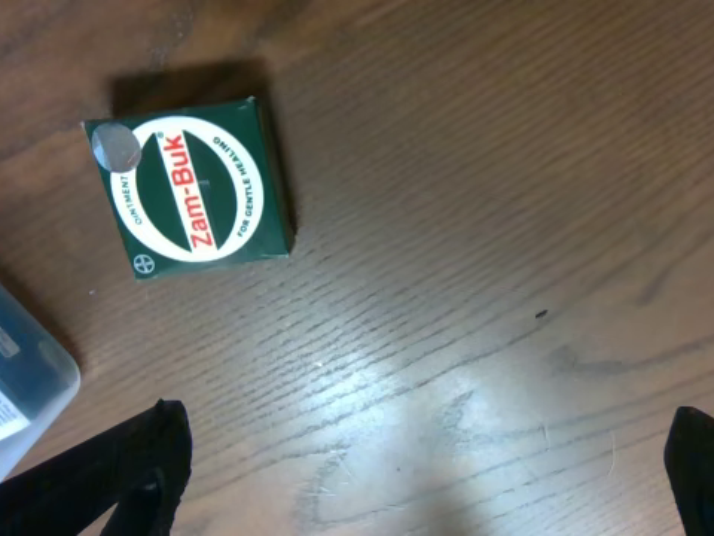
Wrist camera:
Which vertical line of a 3x3 composition grid lies closer to the container at (17, 369): left or right?
(A) left
(B) right
-> A
After spinning the image a half circle, would the container at (17, 369) lie right or left of centre?
(A) right
(B) left
-> A
